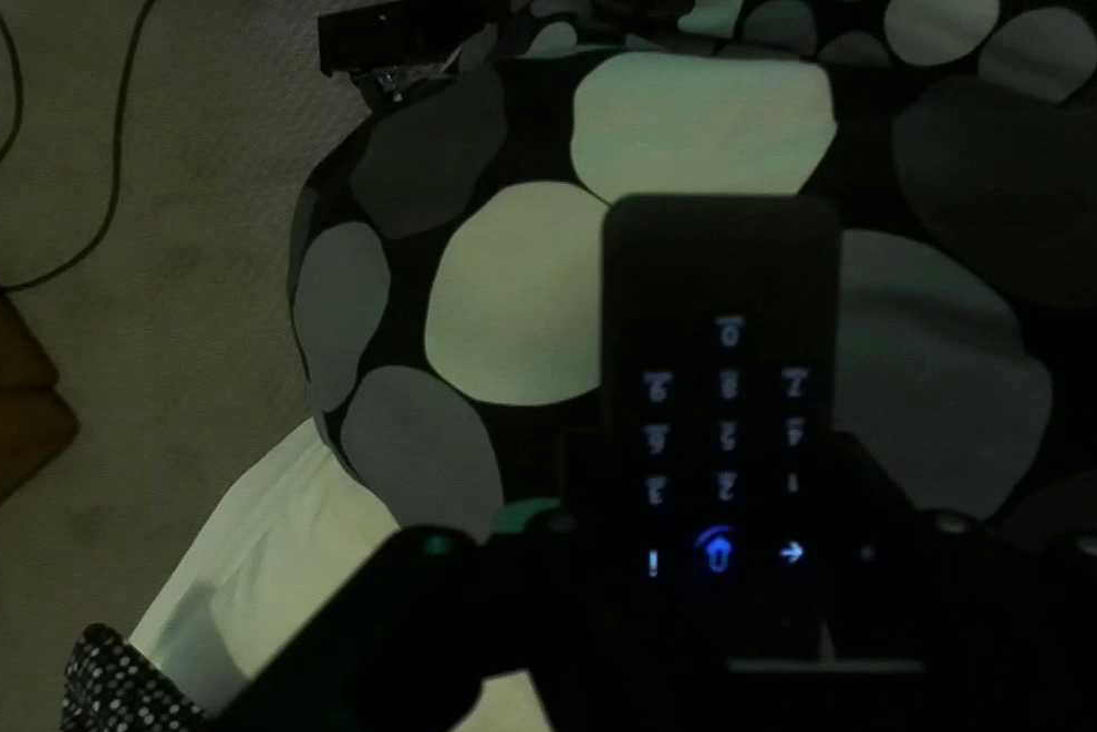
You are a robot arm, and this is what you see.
the black remote control long side - 7.4 cm
the black remote control physical width - 4.2 cm
depth to the black remote control - 14.6 cm
